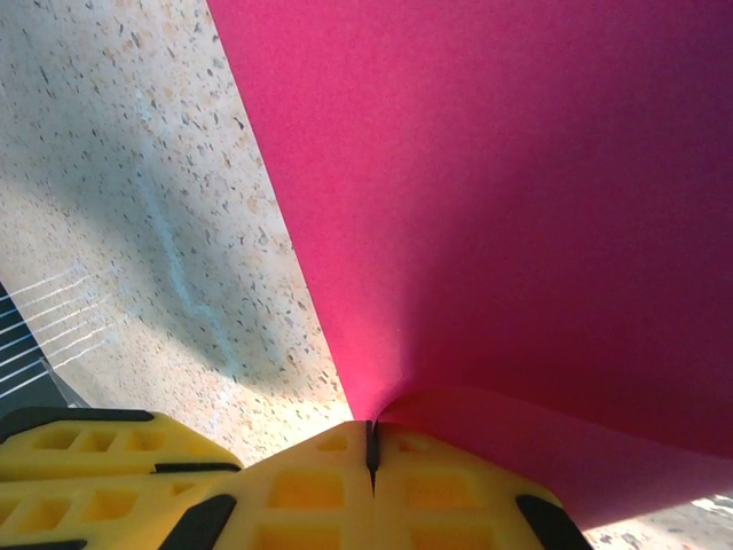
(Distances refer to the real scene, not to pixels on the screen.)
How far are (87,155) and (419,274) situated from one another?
5.65 inches

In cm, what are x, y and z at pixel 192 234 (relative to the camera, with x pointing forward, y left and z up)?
(13.6, 5.3, 1.4)

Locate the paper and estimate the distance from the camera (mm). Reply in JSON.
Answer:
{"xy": [515, 206], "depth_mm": 64}

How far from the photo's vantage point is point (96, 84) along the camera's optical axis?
0.432 ft

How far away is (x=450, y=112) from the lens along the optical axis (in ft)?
0.211

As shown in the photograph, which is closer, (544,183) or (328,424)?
(544,183)

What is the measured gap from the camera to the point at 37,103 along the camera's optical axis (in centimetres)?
17.0

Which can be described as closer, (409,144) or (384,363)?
(409,144)

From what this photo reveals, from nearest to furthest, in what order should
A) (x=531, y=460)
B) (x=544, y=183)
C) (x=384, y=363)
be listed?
(x=544, y=183)
(x=531, y=460)
(x=384, y=363)

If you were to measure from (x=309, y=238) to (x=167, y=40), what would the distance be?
2.19 inches

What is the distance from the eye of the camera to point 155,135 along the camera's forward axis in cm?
12.3

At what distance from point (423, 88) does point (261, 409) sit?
0.439 ft

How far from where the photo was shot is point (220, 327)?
6.07 inches

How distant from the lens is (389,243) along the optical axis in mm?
84

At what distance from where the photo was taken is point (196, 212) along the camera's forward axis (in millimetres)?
128

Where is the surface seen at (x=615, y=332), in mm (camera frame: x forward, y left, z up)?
(63, -35, -8)

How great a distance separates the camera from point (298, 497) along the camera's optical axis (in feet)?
0.234

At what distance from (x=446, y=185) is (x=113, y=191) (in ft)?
0.455
